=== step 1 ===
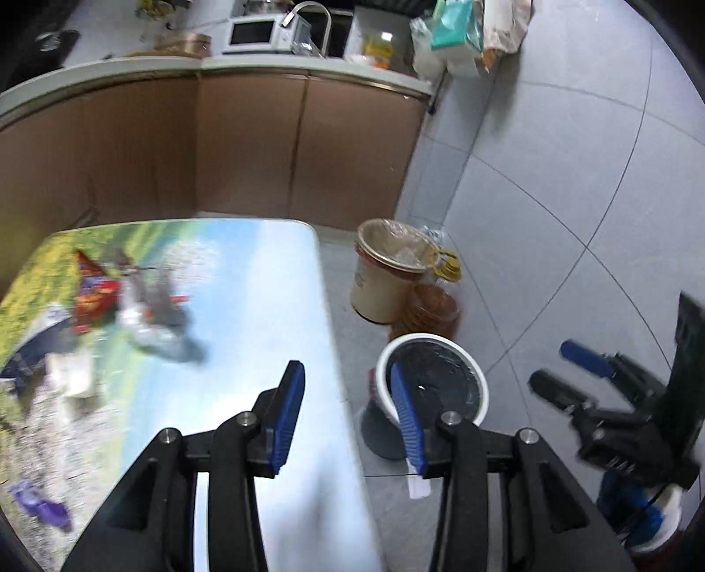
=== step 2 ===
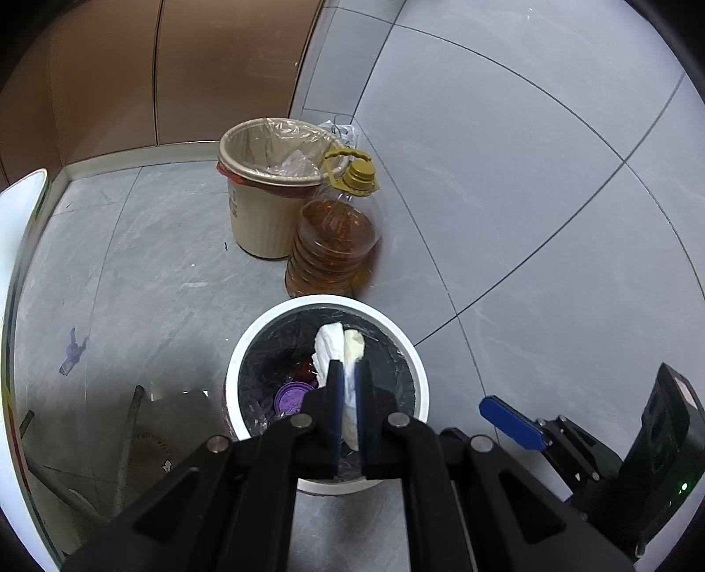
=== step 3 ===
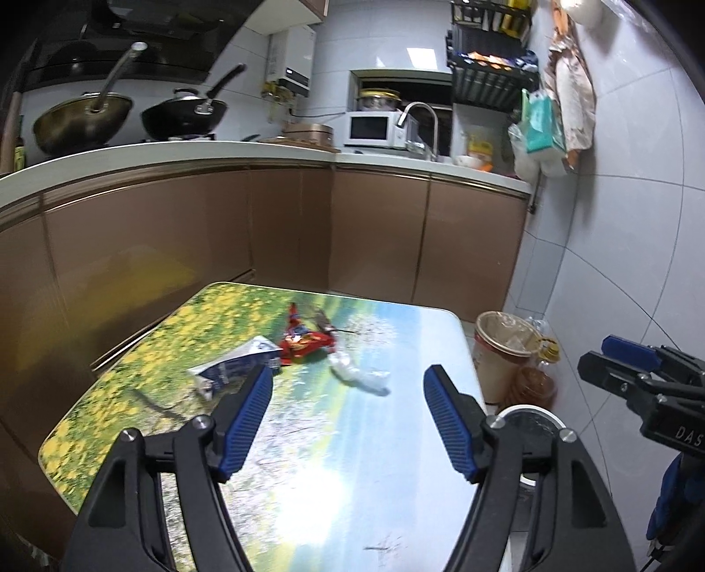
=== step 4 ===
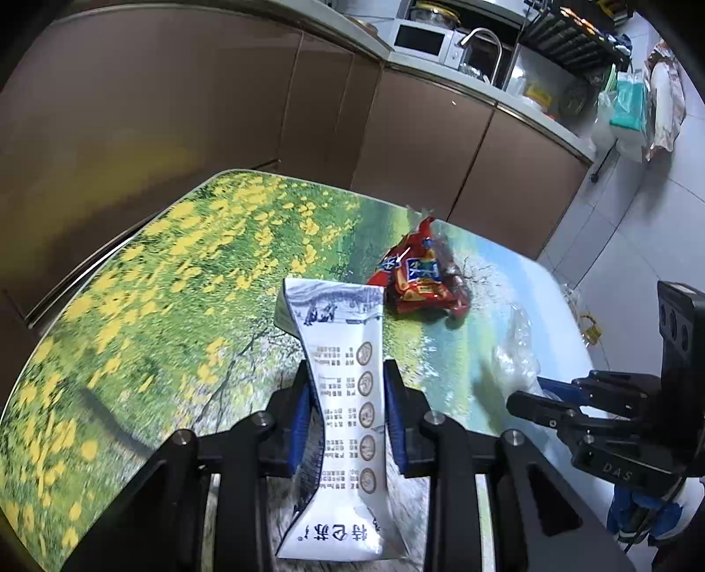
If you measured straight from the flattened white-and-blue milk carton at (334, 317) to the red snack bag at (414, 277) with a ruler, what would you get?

0.114m

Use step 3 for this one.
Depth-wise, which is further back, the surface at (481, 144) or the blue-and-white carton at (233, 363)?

The surface at (481, 144)

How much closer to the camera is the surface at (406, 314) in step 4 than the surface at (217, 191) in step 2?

0.490m

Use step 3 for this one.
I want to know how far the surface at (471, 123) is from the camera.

1.277m

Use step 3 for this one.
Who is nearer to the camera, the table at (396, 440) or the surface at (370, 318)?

The table at (396, 440)

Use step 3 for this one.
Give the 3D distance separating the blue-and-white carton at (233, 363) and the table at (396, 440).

0.223m

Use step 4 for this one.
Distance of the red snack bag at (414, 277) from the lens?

0.214m

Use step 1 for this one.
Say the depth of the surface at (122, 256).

0.240m

